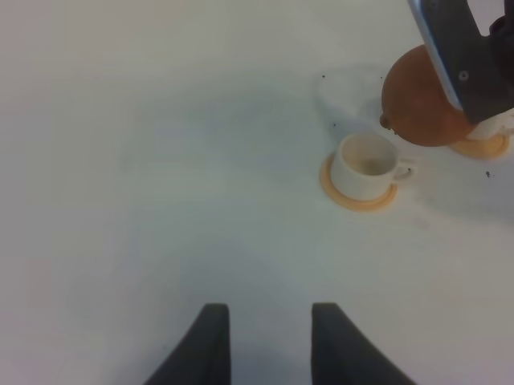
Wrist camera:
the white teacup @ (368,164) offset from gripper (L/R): 10.0 cm to the right
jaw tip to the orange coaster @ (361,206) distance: 34.3 cm
